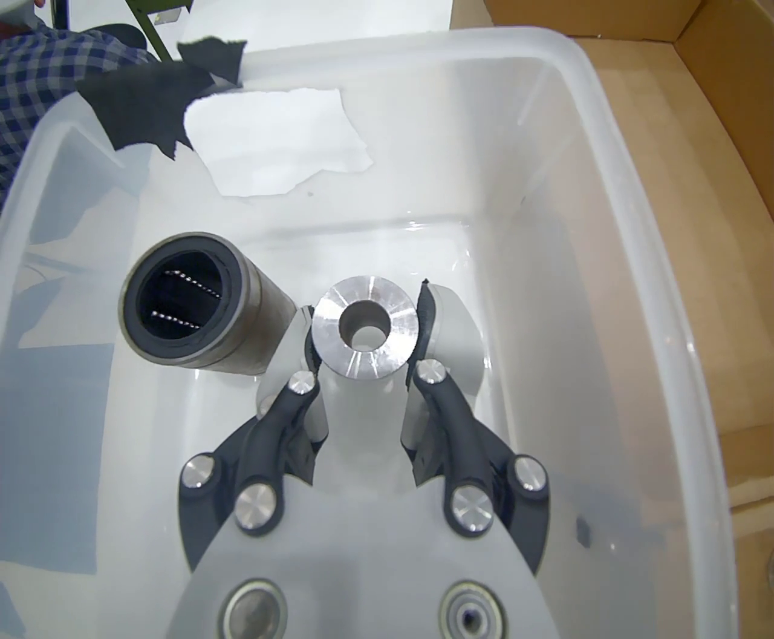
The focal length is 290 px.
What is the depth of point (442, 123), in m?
0.118
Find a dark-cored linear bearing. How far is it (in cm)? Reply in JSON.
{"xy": [187, 303], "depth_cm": 13.1}
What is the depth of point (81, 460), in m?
0.157
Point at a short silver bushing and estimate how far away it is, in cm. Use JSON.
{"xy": [387, 303], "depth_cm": 11.0}
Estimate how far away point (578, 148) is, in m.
0.084
